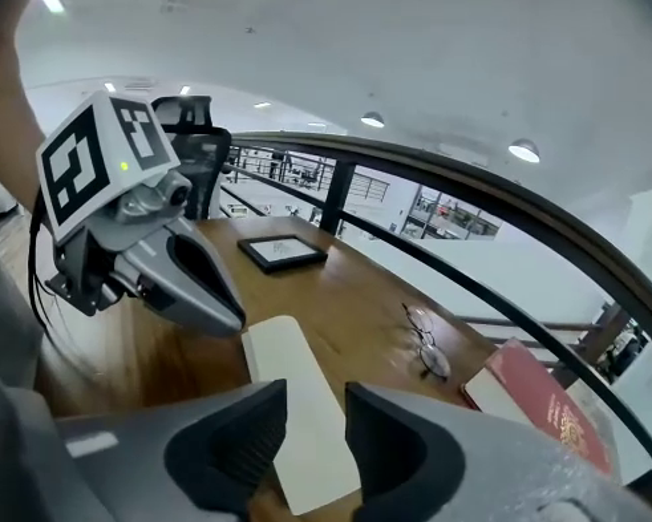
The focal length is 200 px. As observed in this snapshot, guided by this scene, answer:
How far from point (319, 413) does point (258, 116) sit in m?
5.387

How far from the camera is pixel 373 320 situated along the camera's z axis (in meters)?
0.290

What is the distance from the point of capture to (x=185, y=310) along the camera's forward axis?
0.117 meters

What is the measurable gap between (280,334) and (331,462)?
0.127 metres

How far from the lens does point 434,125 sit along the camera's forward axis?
13.202 ft

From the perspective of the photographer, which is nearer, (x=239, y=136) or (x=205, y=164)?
(x=205, y=164)

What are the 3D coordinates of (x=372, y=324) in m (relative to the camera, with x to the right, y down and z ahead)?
(0.069, 0.092, 0.280)

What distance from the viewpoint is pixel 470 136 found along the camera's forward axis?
362.6 centimetres

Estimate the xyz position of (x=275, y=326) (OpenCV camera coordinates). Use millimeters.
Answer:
(-53, 68, 198)

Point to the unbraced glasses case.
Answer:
(288, 364)

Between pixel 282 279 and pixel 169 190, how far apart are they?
220 millimetres

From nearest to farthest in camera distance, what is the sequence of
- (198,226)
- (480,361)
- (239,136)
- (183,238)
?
(183,238) → (480,361) → (198,226) → (239,136)

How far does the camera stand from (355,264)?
0.449 m

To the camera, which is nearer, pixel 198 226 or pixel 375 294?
pixel 375 294

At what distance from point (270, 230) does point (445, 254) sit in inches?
71.72

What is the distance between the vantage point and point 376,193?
581.8 cm

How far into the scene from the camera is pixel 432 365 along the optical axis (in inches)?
8.97

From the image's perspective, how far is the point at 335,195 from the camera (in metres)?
0.666
